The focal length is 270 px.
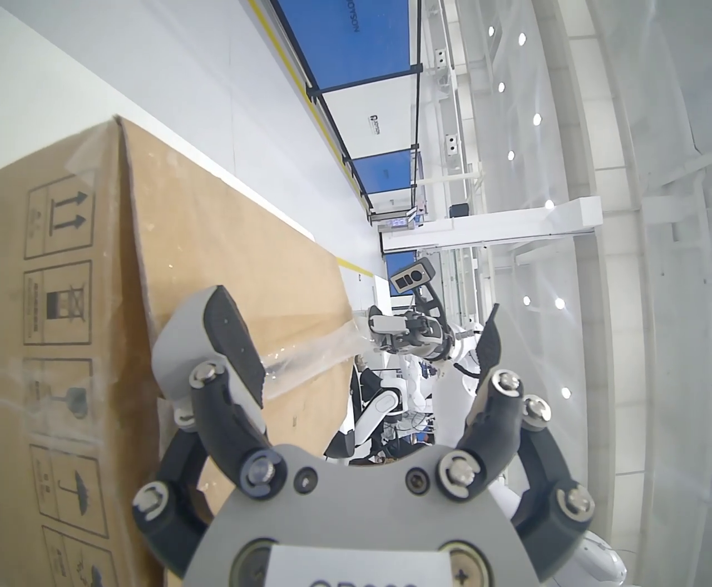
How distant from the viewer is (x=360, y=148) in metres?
3.815

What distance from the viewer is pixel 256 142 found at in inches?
67.77

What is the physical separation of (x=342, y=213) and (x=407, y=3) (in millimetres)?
2359

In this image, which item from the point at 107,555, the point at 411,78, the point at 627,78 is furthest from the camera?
the point at 627,78

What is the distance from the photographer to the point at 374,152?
3932mm

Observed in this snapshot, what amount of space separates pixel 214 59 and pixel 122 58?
0.659 m

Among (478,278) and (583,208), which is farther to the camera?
(478,278)

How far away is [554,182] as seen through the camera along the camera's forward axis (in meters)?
5.560

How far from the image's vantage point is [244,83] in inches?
62.70

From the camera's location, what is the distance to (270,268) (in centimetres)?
20.3

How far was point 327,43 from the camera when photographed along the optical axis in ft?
7.106

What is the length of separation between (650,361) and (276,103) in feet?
22.360

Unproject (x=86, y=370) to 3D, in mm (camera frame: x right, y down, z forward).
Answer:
(-105, 29, 94)

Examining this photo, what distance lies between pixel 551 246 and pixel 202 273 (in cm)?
784.4

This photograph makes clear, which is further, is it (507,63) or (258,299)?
(507,63)

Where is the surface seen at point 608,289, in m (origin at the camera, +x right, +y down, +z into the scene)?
(4.682, -0.088, 4.822)

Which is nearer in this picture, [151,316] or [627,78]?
[151,316]

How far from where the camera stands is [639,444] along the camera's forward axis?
4.360 metres

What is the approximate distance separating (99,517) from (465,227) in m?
6.740

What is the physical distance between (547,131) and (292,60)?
230.51 inches

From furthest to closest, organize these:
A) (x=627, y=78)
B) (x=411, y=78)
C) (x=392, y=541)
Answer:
(x=627, y=78)
(x=411, y=78)
(x=392, y=541)

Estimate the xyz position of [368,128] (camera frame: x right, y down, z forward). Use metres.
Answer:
(0.078, -2.149, 3.395)

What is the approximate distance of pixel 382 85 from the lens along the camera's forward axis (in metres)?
2.694
